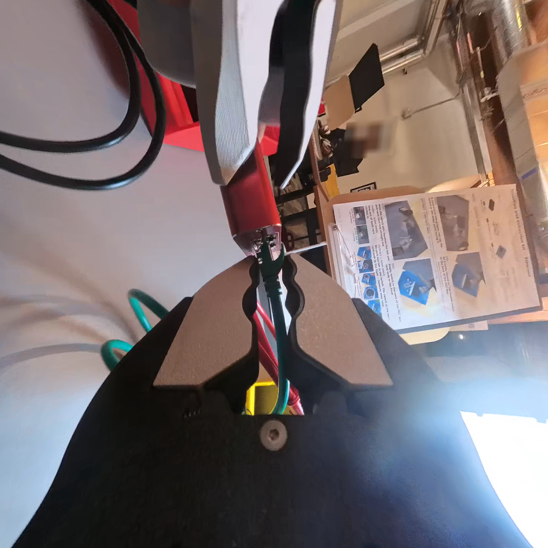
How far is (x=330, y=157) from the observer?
2363 mm

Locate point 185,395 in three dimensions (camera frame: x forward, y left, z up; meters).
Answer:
(0.061, 0.023, -0.032)

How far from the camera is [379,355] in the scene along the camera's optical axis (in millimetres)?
71

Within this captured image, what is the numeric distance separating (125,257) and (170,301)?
0.07 meters

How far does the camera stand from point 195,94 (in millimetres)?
315

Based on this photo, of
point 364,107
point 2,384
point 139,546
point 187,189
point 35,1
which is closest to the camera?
point 139,546

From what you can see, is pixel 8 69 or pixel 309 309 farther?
pixel 8 69

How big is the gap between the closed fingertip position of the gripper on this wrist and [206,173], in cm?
28.8

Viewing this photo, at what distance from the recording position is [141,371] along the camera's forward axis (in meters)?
0.07

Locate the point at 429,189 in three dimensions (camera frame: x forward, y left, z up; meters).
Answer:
(3.945, -2.666, 1.442)

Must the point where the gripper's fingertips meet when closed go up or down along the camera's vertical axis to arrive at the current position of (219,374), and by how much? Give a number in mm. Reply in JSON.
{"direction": "down", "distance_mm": 37}

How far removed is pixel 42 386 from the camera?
0.15m

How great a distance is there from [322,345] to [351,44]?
5.85 m

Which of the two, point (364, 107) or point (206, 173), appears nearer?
point (206, 173)

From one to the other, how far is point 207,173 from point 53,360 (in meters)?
0.31

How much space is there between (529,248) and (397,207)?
323mm

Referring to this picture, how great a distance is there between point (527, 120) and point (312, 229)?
101.35 inches

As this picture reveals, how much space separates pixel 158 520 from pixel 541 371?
496.8cm

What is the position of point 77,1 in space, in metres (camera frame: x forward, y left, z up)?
(0.213, 0.182, 0.253)

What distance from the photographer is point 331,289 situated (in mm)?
100

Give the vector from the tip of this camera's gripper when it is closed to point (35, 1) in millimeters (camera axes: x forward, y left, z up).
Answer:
(37, 188, 206)

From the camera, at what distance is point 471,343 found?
3745 mm

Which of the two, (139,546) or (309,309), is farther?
(309,309)

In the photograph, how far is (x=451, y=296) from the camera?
0.49 m

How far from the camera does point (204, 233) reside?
1.100ft

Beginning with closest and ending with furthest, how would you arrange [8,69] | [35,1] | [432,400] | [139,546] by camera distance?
[139,546] < [432,400] < [8,69] < [35,1]

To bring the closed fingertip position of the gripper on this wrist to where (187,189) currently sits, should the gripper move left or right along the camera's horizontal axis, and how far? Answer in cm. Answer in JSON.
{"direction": "left", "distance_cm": 11.8}
